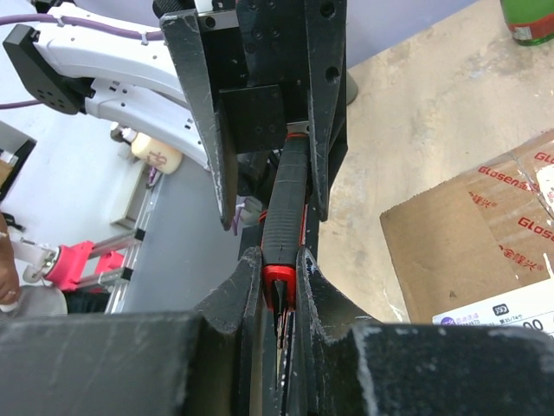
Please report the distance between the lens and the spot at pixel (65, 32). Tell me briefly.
Roughly 34.8 centimeters from the viewpoint.
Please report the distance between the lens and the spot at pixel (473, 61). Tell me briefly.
Depth: 49.0 centimeters.
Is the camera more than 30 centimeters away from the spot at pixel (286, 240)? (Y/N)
N
